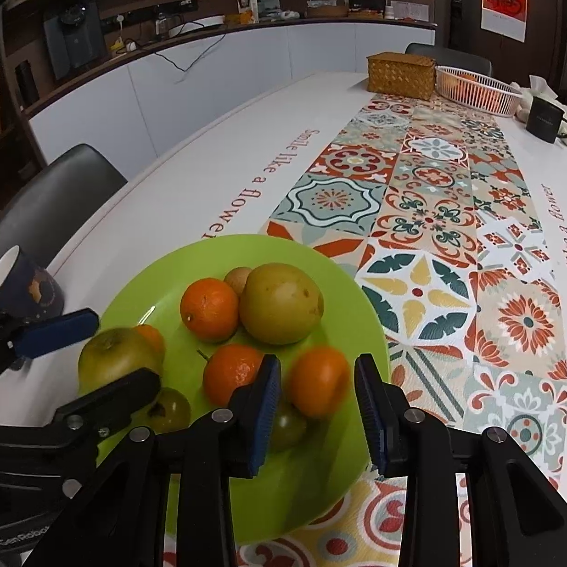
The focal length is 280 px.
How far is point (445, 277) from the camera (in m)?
0.21
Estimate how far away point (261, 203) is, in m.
0.28
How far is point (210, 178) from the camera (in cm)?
33.0
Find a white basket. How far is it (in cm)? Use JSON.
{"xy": [482, 93], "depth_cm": 46.9}
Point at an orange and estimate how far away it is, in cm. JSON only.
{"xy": [210, 302], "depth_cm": 15.8}
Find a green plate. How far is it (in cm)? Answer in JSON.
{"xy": [301, 480], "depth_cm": 11.9}
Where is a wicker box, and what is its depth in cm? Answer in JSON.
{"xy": [403, 74], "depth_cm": 49.5}
